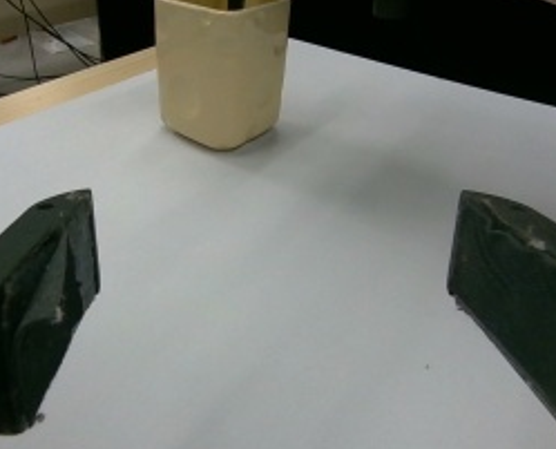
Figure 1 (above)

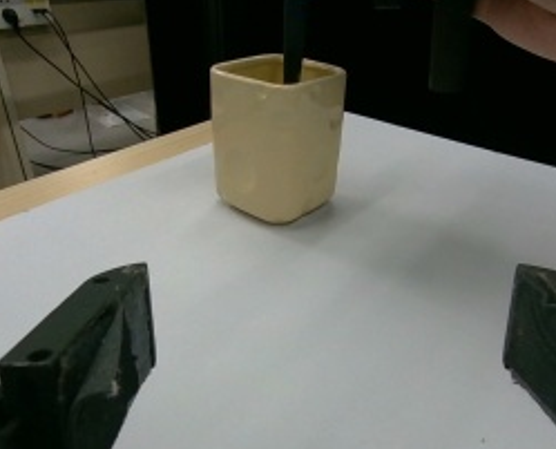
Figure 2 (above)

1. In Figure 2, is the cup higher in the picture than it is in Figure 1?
no
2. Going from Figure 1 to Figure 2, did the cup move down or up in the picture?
down
